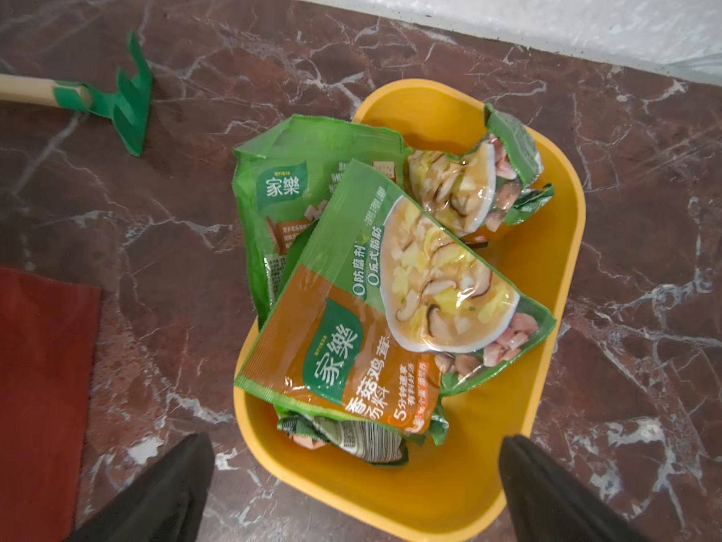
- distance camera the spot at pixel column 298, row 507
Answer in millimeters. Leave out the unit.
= 210
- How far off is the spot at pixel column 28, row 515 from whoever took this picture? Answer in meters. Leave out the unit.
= 0.148
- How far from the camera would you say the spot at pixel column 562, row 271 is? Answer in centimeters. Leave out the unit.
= 19.7
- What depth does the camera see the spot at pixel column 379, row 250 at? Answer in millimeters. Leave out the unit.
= 169
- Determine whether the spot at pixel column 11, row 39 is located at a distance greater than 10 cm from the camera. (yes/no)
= Yes
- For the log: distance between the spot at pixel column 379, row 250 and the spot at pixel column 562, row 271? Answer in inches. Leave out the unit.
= 4.8
